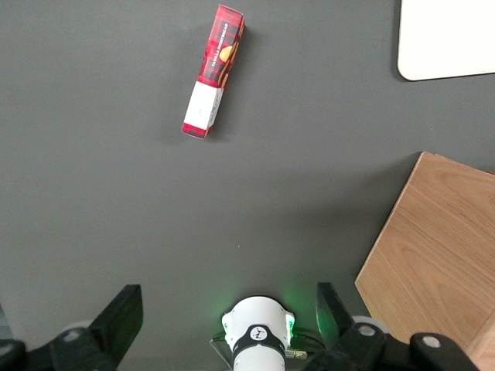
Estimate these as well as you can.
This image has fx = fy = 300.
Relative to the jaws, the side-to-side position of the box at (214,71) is 0.043 m left.
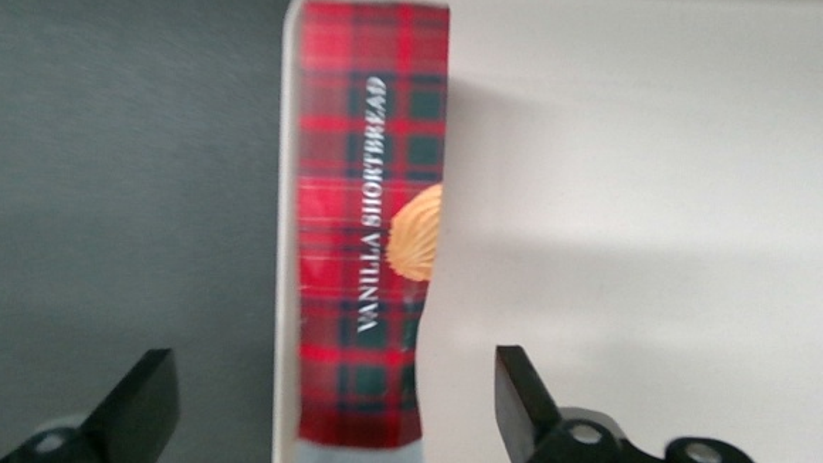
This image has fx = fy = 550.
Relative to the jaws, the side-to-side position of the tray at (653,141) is 0.142 m right.
